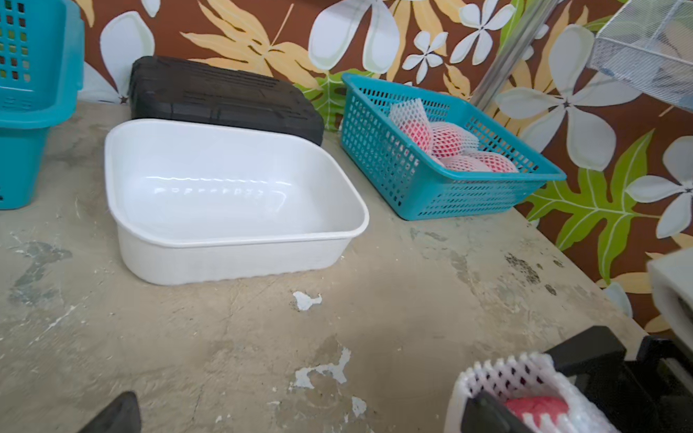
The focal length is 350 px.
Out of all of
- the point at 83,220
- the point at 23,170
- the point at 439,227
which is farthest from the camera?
the point at 439,227

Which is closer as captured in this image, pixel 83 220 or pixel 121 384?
pixel 121 384

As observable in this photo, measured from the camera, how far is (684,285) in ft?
0.448

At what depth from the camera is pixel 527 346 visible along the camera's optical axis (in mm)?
438

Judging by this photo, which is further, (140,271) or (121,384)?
(140,271)

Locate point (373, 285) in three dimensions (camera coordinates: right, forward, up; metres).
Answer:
(0.027, 0.398, -0.071)

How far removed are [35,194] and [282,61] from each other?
0.388 metres

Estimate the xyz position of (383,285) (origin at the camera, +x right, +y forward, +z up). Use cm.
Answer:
(3.9, 40.6, -7.3)

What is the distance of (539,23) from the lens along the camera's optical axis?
0.759 m

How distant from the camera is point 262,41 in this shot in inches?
20.60

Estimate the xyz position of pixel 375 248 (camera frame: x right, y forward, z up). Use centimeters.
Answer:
(3.3, 44.8, -3.8)

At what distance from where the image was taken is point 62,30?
1.094 feet

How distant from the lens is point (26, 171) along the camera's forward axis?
243 millimetres

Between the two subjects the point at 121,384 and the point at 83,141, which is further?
the point at 83,141

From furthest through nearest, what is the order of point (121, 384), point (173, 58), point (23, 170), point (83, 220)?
point (173, 58) → point (83, 220) → point (23, 170) → point (121, 384)

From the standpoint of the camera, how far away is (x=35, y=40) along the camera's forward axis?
0.353m

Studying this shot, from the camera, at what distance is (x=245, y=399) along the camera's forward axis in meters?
0.249

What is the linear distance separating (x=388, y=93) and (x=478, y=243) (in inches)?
11.20

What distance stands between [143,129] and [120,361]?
0.202 metres

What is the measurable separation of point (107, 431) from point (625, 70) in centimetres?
69.1

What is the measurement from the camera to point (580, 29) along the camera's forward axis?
71.5cm

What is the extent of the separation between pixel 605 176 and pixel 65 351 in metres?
0.814

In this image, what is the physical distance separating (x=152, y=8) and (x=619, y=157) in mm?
773
